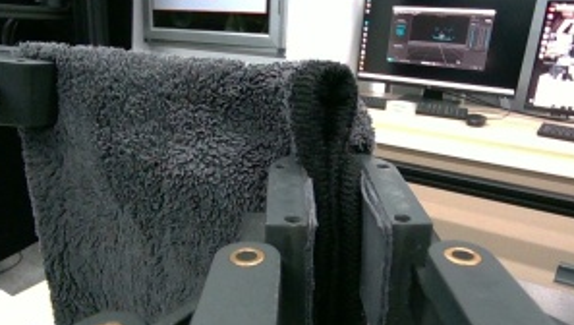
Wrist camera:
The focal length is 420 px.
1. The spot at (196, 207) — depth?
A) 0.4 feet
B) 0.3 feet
A
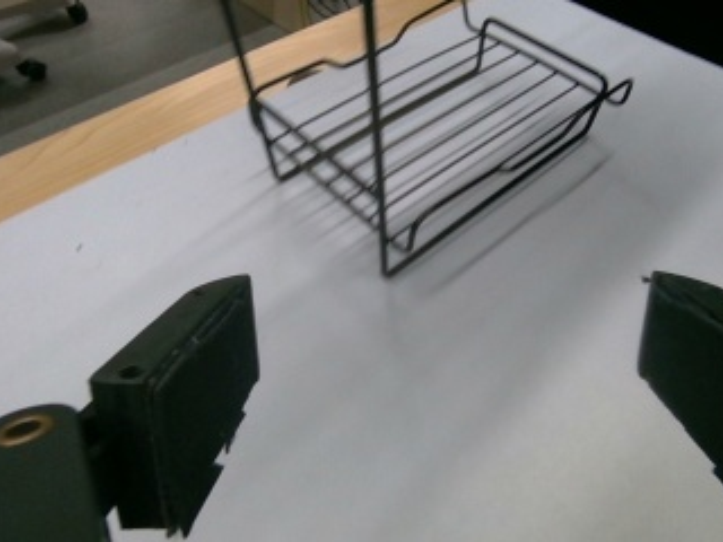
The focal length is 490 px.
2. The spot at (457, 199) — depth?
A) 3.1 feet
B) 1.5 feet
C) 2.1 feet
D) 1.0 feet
D
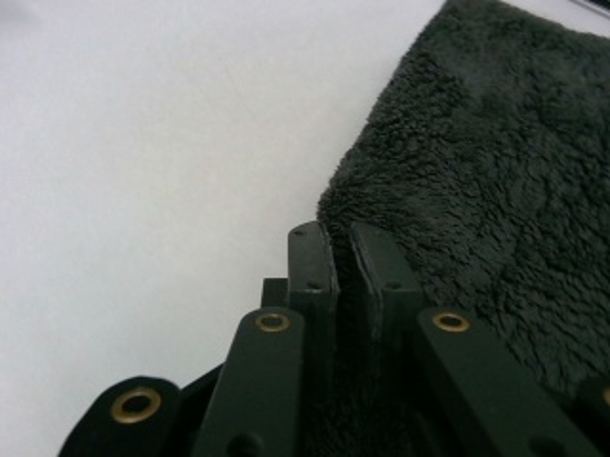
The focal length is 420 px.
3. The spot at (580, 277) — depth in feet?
0.3 feet.
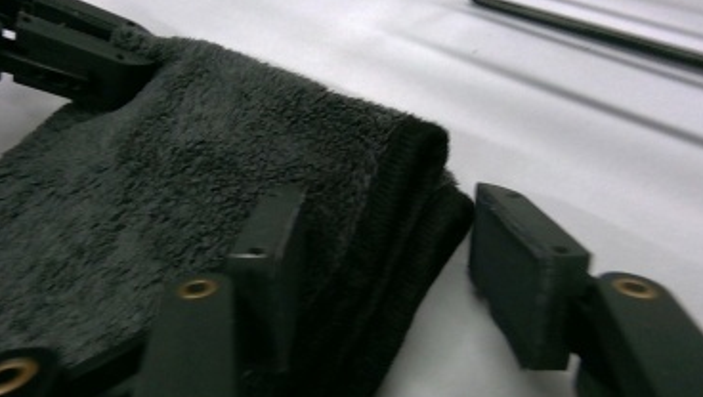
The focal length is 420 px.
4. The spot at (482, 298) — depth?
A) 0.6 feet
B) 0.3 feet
B
